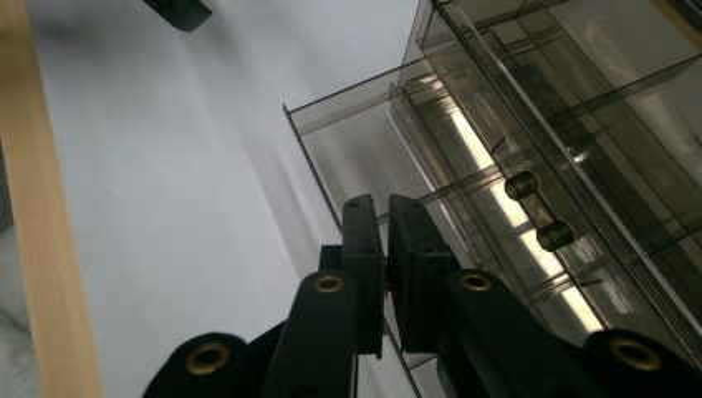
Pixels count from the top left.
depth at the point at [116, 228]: 228 mm.
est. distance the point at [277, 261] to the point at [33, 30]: 269 mm.
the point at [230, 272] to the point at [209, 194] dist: 55 mm.
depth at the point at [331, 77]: 280 mm.
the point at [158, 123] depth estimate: 257 mm.
